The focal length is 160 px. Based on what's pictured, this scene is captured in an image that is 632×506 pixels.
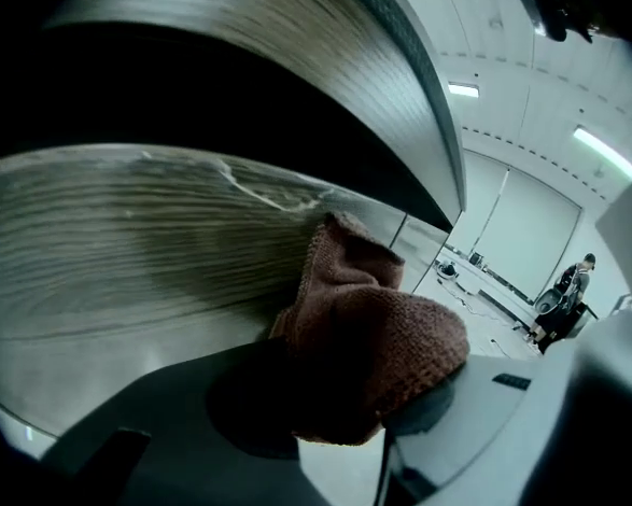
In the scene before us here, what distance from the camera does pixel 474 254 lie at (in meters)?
2.041

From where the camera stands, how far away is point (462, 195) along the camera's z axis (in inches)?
9.69

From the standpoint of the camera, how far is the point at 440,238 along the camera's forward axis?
34.3 cm

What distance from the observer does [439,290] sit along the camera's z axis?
1.820 m

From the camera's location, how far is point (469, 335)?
1.014 metres

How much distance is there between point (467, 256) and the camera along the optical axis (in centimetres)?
254.4
